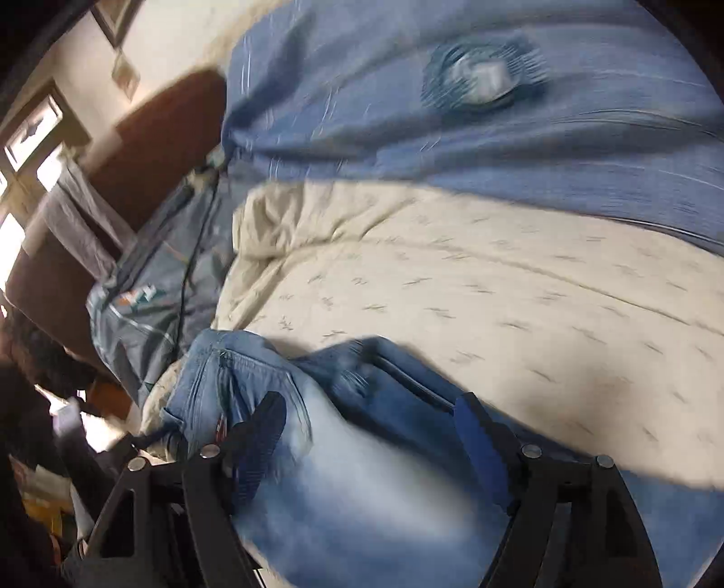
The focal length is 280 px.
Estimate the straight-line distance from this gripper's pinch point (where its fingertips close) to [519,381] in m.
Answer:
0.13

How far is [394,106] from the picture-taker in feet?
0.92

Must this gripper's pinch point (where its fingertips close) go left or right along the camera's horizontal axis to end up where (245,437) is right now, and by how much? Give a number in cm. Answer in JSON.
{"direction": "left", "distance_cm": 4.2}

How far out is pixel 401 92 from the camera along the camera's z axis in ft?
0.90

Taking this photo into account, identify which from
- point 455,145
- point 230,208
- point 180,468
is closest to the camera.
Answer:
point 180,468

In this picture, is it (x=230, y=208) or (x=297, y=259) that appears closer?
(x=297, y=259)

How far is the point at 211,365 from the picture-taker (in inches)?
10.07

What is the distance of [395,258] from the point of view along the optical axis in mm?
320

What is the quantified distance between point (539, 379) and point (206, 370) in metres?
0.31

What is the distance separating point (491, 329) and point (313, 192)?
0.32m

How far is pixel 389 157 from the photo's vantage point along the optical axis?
34.6 cm

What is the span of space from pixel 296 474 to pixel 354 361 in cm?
10.4

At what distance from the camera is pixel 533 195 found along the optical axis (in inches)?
10.33

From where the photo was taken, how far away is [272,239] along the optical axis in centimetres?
37.2

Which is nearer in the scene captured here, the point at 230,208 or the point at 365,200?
the point at 365,200

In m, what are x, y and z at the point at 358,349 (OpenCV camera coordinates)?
(-0.008, 0.027, 0.236)

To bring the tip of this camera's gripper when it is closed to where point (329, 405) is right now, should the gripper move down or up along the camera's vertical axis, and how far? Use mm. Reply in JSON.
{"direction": "down", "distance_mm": 28}

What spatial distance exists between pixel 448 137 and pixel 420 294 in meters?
0.20

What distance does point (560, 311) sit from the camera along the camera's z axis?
20.1cm

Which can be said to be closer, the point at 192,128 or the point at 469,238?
the point at 469,238

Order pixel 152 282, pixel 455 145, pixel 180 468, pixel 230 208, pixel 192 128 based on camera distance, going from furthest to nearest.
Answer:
pixel 192 128 → pixel 230 208 → pixel 152 282 → pixel 455 145 → pixel 180 468

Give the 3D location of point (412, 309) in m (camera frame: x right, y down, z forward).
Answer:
(0.043, -0.008, 0.268)

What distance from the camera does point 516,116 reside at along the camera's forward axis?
220 mm

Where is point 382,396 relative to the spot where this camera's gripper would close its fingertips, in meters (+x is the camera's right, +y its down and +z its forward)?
(0.010, 0.022, 0.074)

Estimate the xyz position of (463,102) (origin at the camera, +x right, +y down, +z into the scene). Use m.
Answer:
(0.111, -0.249, 0.237)

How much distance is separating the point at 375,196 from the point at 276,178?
20.8 centimetres

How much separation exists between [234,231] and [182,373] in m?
0.22
